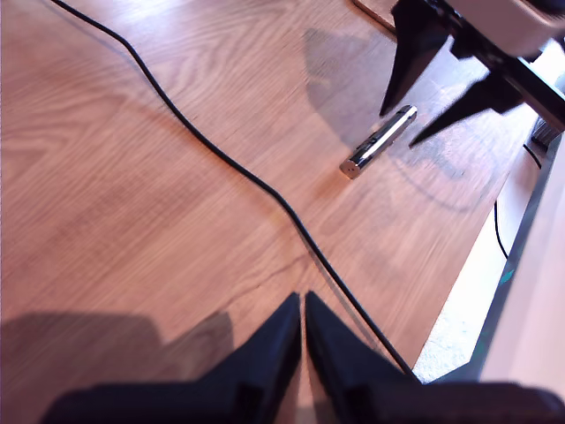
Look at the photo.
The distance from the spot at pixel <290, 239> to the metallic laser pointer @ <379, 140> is 123mm.
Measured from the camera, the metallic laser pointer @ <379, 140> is 336mm away.
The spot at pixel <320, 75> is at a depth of 388mm.
